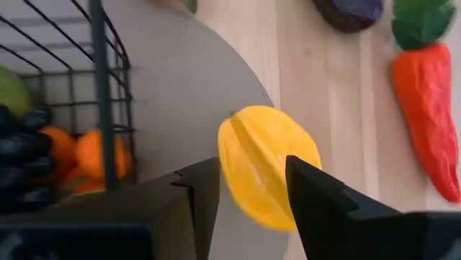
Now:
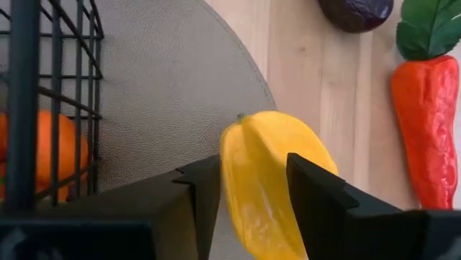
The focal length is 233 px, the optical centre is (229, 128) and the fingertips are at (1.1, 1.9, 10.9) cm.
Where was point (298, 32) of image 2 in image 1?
[303, 38]
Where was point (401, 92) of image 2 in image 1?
[401, 80]
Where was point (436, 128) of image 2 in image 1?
[433, 108]
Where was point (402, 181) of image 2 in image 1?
[409, 159]
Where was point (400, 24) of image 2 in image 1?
[393, 21]
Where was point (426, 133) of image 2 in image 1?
[425, 114]
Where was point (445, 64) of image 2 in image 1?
[436, 51]
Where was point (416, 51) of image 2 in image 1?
[411, 42]
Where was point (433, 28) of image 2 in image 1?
[422, 20]
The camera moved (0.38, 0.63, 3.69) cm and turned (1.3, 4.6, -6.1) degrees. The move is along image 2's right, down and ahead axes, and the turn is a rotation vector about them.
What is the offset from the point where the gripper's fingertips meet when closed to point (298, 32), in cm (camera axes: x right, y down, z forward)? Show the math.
Match in image 1: (303, 38)
Lens distortion: small
Without the rotation = (303, 38) rotated by (-1.3, -4.6, 6.1) degrees = (291, 53)
Disparity in y = 53 - 32 = 21 px
Pixels from centre = 53 - 128 = -75 px
Depth = (focal length × move down - pixels from centre × move ahead) / disparity = (233 × 0.63 - (-75) × 3.69) / 21 = (146.79 - (-276.75)) / 21 = 423.54 / 21 = 20.2 cm
Right of the camera = (x - centre x) × depth / focal length = (298 - 229) × 20.2 / 233 = 6.0 cm
Down from the camera = (y - centre y) × depth / focal length = (32 - 128) × 20.2 / 233 = -8.3 cm
Offset = (right, down, depth) - fingertips = (6.0, -8.3, 20.2) - (1.1, 1.9, 10.9) = (4.9, -10.2, 9.3) cm
Between the fingers? no
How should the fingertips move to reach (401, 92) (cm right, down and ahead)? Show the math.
Match in image 1: (401, 80)
Lens distortion: small
Without the rotation = (401, 80) rotated by (-1.3, -4.6, 6.1) degrees = (377, 104)
Disparity in x = 377 - 401 = -24 px
Pixels from centre = 377 - 229 = 148 px
Depth = (focal length × move right - pixels from centre × move ahead) / disparity = (233 × 0.38 - 148 × 3.69) / (-24) = (88.54 - 546.12) / (-24) = -457.58 / (-24) = 19.1 cm
Right of the camera ≈ 14.3 cm
Down from the camera ≈ -3.0 cm
Offset = (right, down, depth) - fingertips = (14.3, -3.0, 19.1) - (1.1, 1.9, 10.9) = (13.2, -4.9, 8.2) cm
Between the fingers? no
